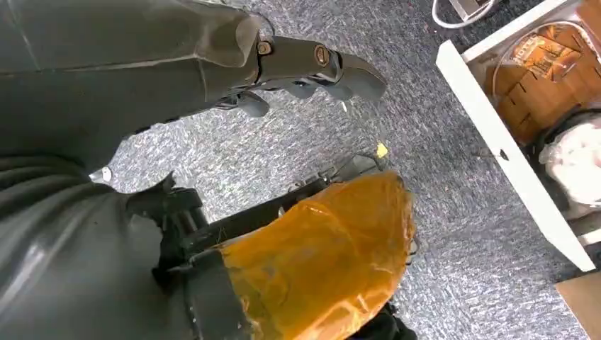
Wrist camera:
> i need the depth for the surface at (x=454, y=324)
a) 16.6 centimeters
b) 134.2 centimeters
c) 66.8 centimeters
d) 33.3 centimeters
c) 66.8 centimeters
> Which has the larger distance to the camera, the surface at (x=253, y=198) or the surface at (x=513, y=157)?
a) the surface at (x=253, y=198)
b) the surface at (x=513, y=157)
a) the surface at (x=253, y=198)
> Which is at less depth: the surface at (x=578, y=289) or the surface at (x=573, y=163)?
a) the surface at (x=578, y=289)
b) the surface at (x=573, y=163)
b) the surface at (x=573, y=163)
